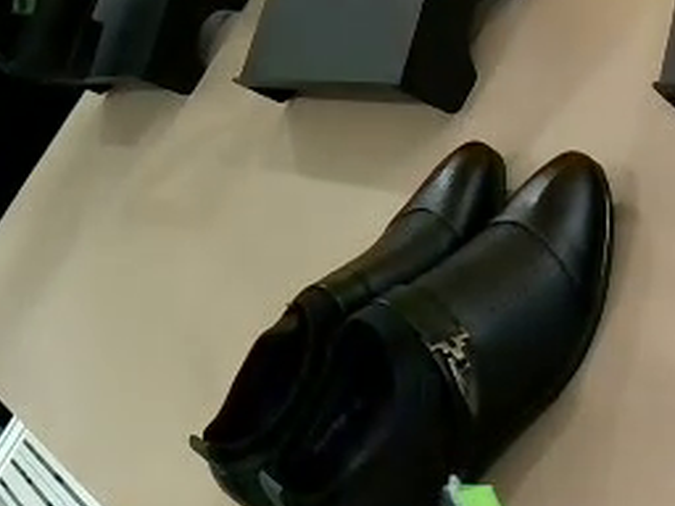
What is the depth value of the surface at x=475, y=151? Answer in a sentence.
Answer: From the viewpoint of this photo, the surface at x=475, y=151 is 61.4 centimeters away.
How far does the camera sit from the surface at x=1, y=275? Answer in a sentence.
Answer: Seen from the camera, the surface at x=1, y=275 lies at a depth of 110.6 centimeters.
Give me the depth of the surface at x=141, y=320. Answer in a sentence.
Answer: The distance between the camera and the surface at x=141, y=320 comes out to 83.9 centimeters.
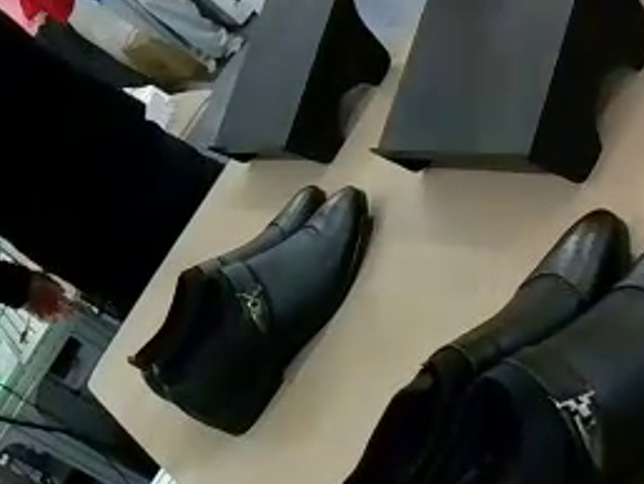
What is the depth value of the surface at x=269, y=364? Answer in a sentence.
Answer: From the viewpoint of this photo, the surface at x=269, y=364 is 83.0 centimeters away.
How far does the camera sit from the surface at x=357, y=319? Answer in a sentence.
Answer: Seen from the camera, the surface at x=357, y=319 lies at a depth of 81.6 centimeters.
Give me the depth of the surface at x=517, y=151. Answer in a sentence.
Answer: The distance between the camera and the surface at x=517, y=151 comes out to 67.0 centimeters.
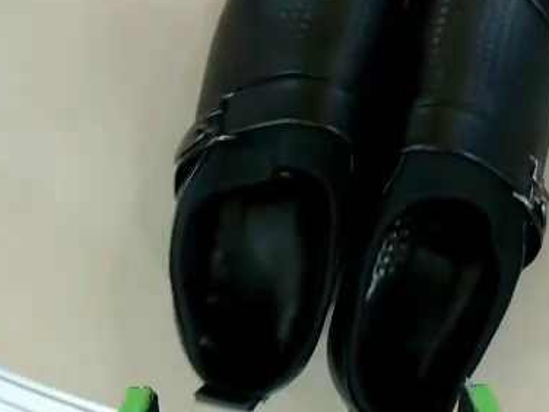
What is the depth value of the surface at x=532, y=18? Answer in a sentence.
Answer: From the viewpoint of this photo, the surface at x=532, y=18 is 21.0 centimeters away.
How far does the camera sit from the surface at x=479, y=117? Answer in a sentence.
Answer: Seen from the camera, the surface at x=479, y=117 lies at a depth of 18.7 centimeters.
Give me the depth of the surface at x=110, y=73. Answer in a sentence.
Answer: The distance between the camera and the surface at x=110, y=73 comes out to 29.0 centimeters.
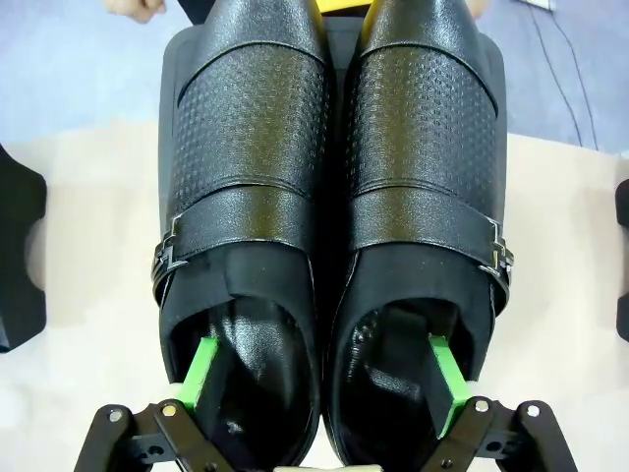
What is the depth value of the surface at x=614, y=300? Answer in a sentence.
Answer: From the viewpoint of this photo, the surface at x=614, y=300 is 27.0 centimeters away.
How far does the camera sit from the surface at x=123, y=149? Answer in a sentence.
Answer: Seen from the camera, the surface at x=123, y=149 lies at a depth of 30.6 centimeters.
Give me the depth of the surface at x=291, y=355. Answer in a sentence.
Answer: The distance between the camera and the surface at x=291, y=355 comes out to 10.0 centimeters.
